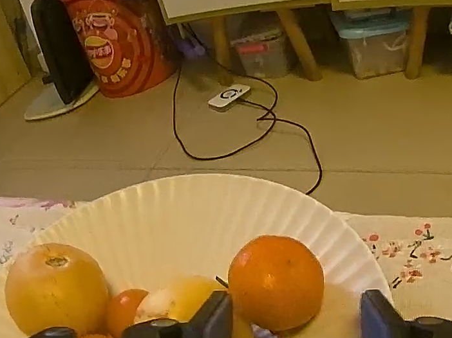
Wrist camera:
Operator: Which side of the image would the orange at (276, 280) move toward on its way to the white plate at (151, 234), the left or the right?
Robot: Left
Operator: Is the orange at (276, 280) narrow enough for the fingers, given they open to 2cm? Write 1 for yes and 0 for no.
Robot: 0
